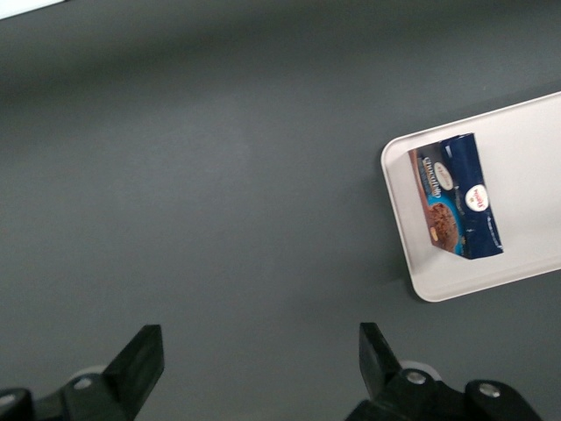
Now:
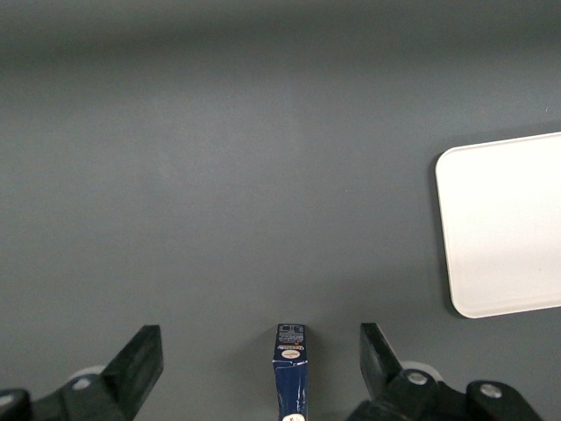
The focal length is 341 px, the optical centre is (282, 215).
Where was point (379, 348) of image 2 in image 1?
on the gripper
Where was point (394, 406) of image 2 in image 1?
on the gripper
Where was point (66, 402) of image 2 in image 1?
on the gripper
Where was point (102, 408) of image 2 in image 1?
on the gripper
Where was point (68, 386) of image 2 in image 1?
on the gripper
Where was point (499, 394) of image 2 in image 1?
on the gripper
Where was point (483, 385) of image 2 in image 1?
on the gripper
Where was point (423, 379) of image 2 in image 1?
on the gripper
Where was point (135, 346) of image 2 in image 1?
on the gripper
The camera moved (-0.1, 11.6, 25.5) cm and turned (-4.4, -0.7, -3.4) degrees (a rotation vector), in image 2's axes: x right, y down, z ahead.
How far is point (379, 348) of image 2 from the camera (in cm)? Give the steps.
Match in image 1: it moves with the camera, so can't triangulate
Estimated depth ≈ 12.2 cm
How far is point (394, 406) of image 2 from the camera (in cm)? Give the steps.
Match in image 1: it moves with the camera, so can't triangulate
Estimated depth ≈ 8.8 cm
